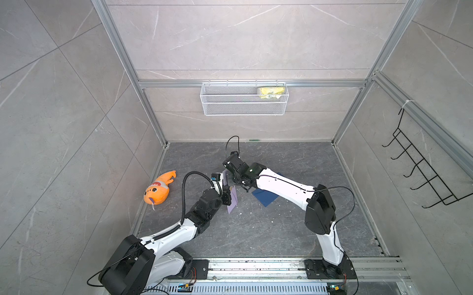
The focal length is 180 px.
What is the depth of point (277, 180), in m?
0.575
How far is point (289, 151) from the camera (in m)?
1.183
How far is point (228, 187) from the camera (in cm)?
83.7
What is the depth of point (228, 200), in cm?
75.2
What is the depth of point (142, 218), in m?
0.915
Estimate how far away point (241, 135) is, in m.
1.227
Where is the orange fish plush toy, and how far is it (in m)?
(156, 193), 0.883 m
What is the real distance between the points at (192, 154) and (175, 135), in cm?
20.3
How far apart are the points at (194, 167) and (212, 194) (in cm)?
48.4
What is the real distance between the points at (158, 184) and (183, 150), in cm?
33.1
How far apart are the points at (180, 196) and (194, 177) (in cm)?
13.0
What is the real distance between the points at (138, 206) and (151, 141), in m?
0.393
